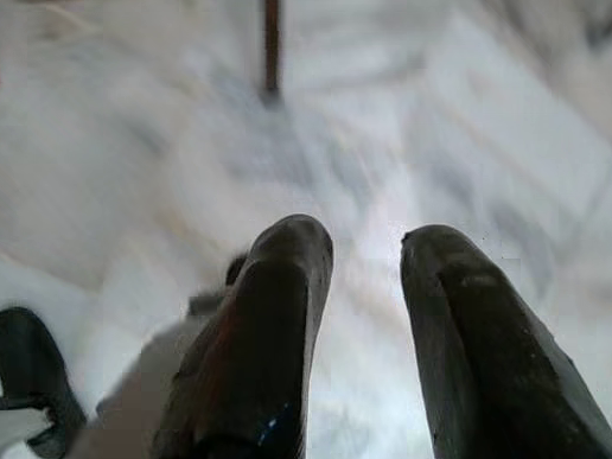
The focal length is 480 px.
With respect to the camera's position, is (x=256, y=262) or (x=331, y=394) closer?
(x=256, y=262)

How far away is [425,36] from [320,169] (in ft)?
0.75

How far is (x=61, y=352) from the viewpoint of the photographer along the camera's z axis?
62.4 centimetres

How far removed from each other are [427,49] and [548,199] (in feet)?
0.88

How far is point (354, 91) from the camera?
619mm

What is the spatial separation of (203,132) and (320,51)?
0.18 m

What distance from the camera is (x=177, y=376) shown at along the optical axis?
0.07 meters

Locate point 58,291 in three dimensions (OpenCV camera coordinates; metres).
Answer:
(-0.310, 0.077, 0.612)

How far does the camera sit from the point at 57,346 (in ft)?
2.04

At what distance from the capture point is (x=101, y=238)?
24.01 inches

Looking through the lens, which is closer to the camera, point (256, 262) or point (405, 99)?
point (256, 262)

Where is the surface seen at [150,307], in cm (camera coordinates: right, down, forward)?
(-20.0, 10.0, 62.3)

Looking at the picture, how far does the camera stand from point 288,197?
24.57 inches

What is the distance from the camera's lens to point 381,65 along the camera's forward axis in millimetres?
620

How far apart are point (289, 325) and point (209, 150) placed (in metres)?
0.58

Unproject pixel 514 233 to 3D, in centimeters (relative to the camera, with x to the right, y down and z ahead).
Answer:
(28.9, 0.5, 64.6)

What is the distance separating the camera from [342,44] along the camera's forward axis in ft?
2.01

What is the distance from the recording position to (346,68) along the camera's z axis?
0.62 m

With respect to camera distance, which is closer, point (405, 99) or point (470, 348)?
point (470, 348)

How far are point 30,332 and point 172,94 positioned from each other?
344 millimetres
